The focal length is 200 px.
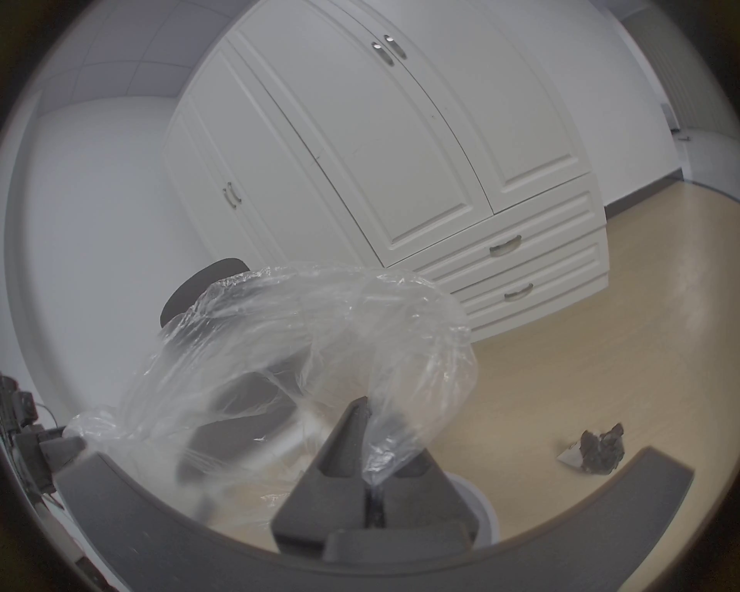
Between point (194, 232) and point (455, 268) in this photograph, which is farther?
point (194, 232)

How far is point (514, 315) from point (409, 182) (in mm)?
602

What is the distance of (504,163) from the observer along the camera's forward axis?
44.2 centimetres

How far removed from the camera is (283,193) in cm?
65.0

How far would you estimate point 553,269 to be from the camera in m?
0.53

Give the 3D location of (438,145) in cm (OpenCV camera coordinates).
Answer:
(19.3, -43.0, 47.3)

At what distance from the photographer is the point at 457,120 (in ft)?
1.38

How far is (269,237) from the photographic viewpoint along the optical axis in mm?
755

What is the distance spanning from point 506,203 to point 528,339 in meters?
0.47

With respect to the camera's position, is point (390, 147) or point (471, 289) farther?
point (471, 289)

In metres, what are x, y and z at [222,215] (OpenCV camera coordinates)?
(-0.684, -0.375, 0.758)

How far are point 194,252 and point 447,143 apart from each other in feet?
4.21

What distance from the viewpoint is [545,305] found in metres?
0.60

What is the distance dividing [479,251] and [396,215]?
28.6 centimetres

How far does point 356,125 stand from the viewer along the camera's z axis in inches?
19.37

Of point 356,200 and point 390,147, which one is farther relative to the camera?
point 356,200

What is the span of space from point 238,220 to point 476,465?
1201mm

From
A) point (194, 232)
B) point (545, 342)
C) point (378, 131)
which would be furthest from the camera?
point (194, 232)

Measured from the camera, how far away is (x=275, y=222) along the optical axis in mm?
716

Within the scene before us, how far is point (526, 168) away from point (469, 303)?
0.48 meters

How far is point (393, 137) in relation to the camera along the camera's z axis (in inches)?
19.28

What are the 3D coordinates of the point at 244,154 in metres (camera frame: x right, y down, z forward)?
(-0.495, -0.556, 0.602)

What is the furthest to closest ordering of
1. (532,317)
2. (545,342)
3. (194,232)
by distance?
(194,232) > (532,317) > (545,342)
